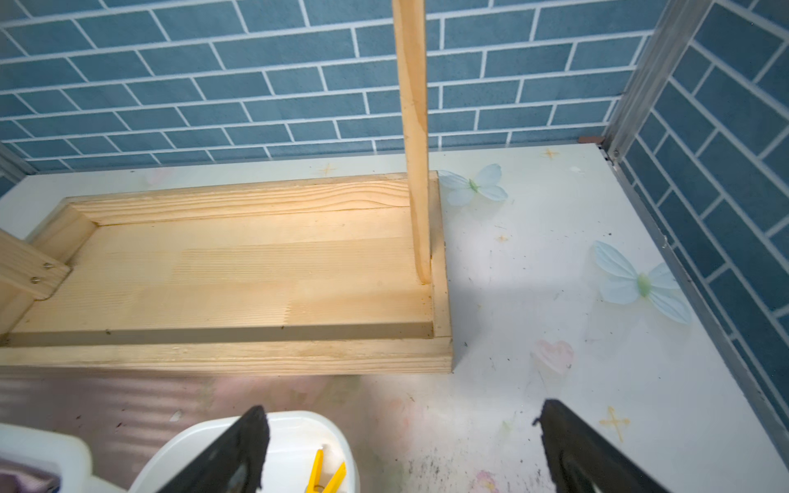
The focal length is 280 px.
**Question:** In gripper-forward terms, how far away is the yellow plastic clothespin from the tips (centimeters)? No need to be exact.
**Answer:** ~7 cm

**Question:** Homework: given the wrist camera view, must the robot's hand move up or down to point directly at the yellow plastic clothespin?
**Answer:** down

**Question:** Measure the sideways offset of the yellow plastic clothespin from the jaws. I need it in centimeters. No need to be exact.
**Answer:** left: 5 cm

